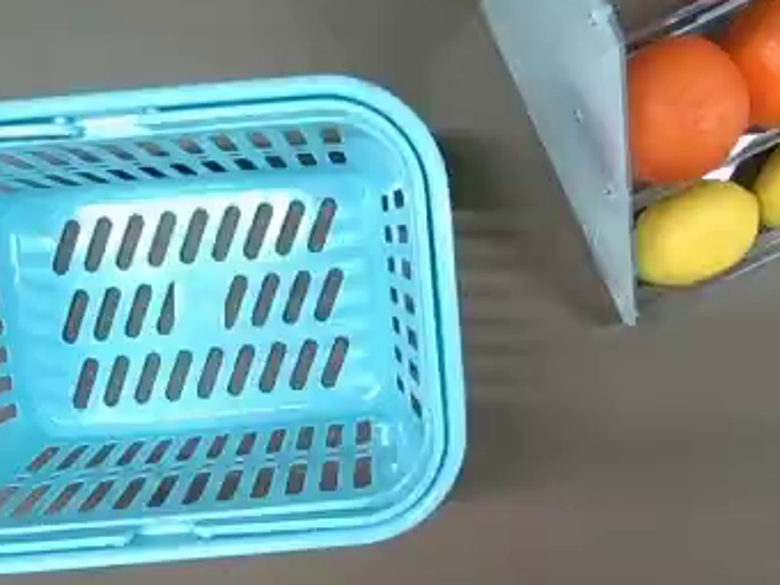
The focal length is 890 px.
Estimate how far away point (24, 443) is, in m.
0.591
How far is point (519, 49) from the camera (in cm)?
55.1
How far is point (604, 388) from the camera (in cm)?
63.2
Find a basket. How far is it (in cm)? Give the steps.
Position in the image: (125, 108)
Edge pixels: (108, 92), (146, 563)
Size in pixels = sqrt((146 - 108)^2 + (563 - 92)^2) = 473 px
Actual size ≈ 23.3 cm
Depth = focal length * actual size / size in pixels = 890 * 23.3 / 473 = 43.8 cm
